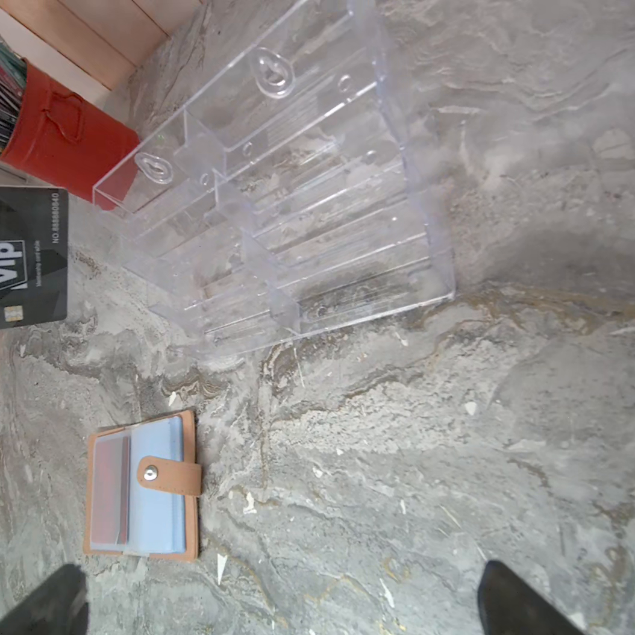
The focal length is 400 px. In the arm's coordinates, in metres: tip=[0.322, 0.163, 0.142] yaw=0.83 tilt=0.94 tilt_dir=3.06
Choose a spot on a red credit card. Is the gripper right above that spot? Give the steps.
Red credit card: pixel (113, 489)
Where the gripper would land: (464, 521)
Gap right in the picture ≈ -0.302 m
Gap up in the picture ≈ -0.001 m
Picture right, in the arm's axes = (cos(yaw), sin(yaw)) = (cos(0.83), sin(0.83)) = (0.675, 0.738)
Picture up, in the arm's axes = (-sin(yaw), cos(yaw)) = (-0.738, 0.675)
Move = gap right × picture right + gap up × picture up = -0.302 × (0.675, 0.738) + (-0.001) × (-0.738, 0.675) = (-0.203, -0.224) m
New position = tip + move = (0.322, 0.163) + (-0.203, -0.224) = (0.119, -0.061) m
Length of the move = √((-0.203)² + (-0.224)²) = 0.302 m
Lined up (within 0.02 m)? 0.302 ≥ 0.02, so no
